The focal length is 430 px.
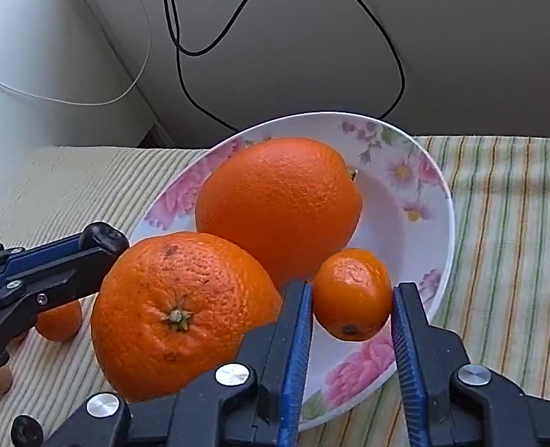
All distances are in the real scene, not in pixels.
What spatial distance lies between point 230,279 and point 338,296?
0.040 metres

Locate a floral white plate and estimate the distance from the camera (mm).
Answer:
(448,221), 160 mm

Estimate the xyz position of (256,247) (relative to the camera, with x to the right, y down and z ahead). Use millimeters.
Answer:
(-8, 10, 172)

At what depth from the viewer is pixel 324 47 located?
43.6 cm

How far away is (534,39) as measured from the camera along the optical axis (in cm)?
31.6

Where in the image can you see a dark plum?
[27, 432]

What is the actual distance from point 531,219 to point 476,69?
263mm

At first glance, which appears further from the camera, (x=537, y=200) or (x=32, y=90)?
(x=32, y=90)

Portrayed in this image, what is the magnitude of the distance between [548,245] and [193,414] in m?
0.167

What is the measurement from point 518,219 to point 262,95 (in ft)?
1.352

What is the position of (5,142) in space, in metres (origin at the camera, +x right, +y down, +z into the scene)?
(-0.369, -0.097, 0.481)

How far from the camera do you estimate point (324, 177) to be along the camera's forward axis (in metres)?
0.170

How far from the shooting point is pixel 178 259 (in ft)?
0.465

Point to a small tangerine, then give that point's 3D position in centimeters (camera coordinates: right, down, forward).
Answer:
(352, 294), at (2.1, 2.0, 11.4)

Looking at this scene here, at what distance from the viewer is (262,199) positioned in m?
0.169

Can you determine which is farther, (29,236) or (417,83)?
(417,83)

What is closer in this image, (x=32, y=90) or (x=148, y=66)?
(x=32, y=90)

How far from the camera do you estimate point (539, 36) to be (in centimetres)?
31.1

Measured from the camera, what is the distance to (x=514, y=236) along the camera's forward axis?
176 millimetres

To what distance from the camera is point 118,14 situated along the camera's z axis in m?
0.518
